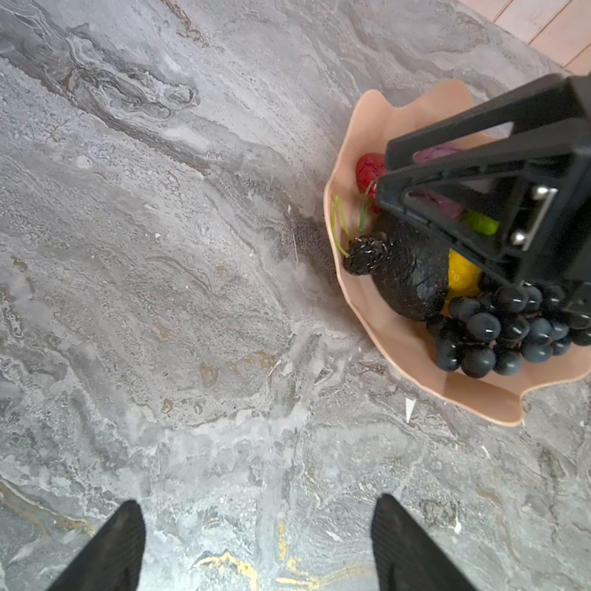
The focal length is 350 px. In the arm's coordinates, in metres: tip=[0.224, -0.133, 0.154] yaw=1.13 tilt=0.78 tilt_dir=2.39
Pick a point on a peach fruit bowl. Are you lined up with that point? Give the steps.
Peach fruit bowl: at (489, 396)
Where the gripper would land if lowered vertically: (188, 461)
Offset right in the image: about 0.204 m
Offset up in the image: about 0.039 m
Image right, in the arm's axes = (cos(yaw), sin(yaw)) = (cos(1.13), sin(1.13)) = (0.427, 0.904)
Image up, in the arm's axes = (-sin(yaw), cos(yaw)) = (-0.904, 0.427)
Move = offset right * image right + offset up * image up = 0.204 * (0.427, 0.904) + 0.039 * (-0.904, 0.427) = (0.052, 0.201) m
Target = tip + move = (0.224, -0.133) + (0.052, 0.201) = (0.276, 0.068) m
Distance to move = sqrt(0.052^2 + 0.201^2) = 0.208 m
Lined up (within 0.02 m)? 0.208 >= 0.02, so no
